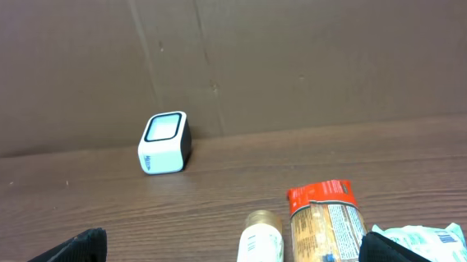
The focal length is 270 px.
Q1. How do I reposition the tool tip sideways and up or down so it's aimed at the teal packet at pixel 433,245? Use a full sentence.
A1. Pointing the fingers straight at the teal packet at pixel 433,245 calls for a shift of 19.1 centimeters right and 12.0 centimeters down.

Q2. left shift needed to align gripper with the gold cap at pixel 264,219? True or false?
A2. false

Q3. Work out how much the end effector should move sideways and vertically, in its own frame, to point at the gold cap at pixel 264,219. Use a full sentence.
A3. The alignment correction needed for the gold cap at pixel 264,219 in the end effector's frame is 3.3 centimeters right and 12.7 centimeters down.

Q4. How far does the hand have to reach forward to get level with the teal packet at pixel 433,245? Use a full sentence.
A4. For the fingertips to be even with the teal packet at pixel 433,245, the arm must advance 12.1 centimeters.

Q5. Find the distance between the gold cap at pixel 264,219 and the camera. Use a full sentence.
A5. The gold cap at pixel 264,219 has a depth from the camera of 29.9 centimeters.

